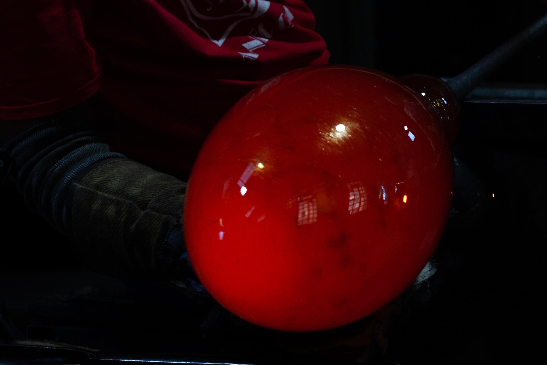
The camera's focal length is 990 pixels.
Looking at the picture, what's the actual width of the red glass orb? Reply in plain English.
It measures about 29.0 cm.
